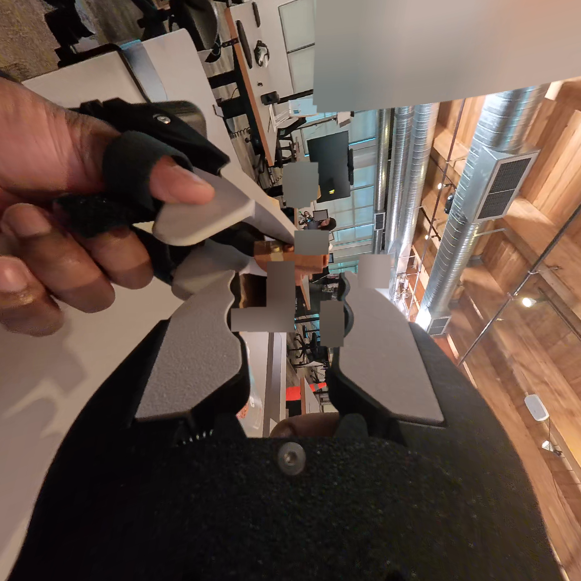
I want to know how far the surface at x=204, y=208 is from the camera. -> 11.7 cm
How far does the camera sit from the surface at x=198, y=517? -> 4.2 cm
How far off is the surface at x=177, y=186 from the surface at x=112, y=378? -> 8.1 cm
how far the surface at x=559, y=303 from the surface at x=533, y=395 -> 107.8 cm
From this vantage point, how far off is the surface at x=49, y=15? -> 26.1 cm
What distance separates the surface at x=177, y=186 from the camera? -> 10.8 cm
